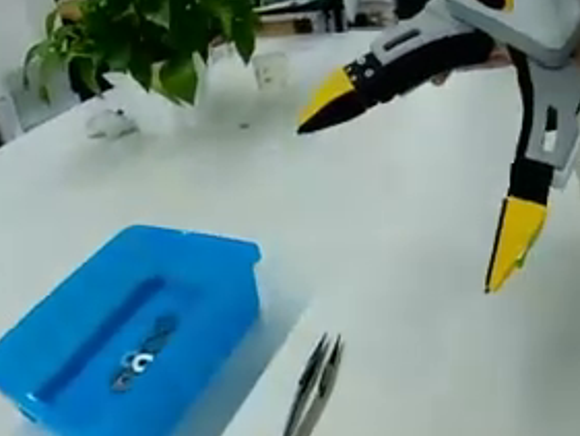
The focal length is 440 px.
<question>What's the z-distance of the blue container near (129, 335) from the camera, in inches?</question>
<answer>Roughly 11.4 inches</answer>
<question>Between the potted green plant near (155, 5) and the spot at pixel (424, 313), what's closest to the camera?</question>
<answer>The spot at pixel (424, 313)</answer>
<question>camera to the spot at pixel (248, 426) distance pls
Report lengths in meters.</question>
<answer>Roughly 0.220 meters</answer>
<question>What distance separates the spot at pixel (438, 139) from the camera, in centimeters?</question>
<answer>Roughly 55.4 centimeters</answer>
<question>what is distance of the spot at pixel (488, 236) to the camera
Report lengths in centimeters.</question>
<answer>Roughly 35.5 centimeters</answer>
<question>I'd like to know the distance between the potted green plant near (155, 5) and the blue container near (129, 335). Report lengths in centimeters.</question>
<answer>Roughly 43.7 centimeters</answer>
